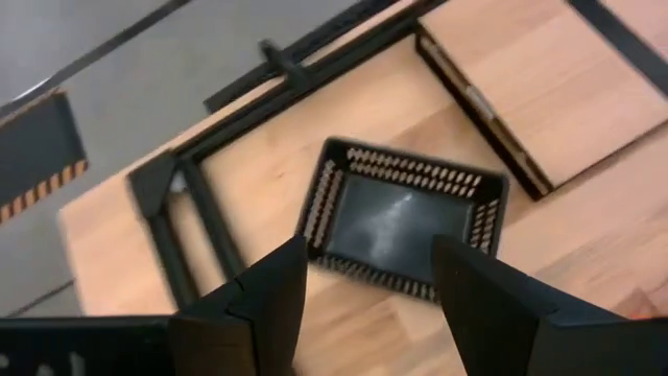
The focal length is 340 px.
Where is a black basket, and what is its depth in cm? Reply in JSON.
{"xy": [390, 197], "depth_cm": 33.1}
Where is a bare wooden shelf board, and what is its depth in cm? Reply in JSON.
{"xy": [565, 99], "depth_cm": 28.5}
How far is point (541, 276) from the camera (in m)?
0.290
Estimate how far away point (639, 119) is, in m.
0.270
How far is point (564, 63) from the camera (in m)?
0.293
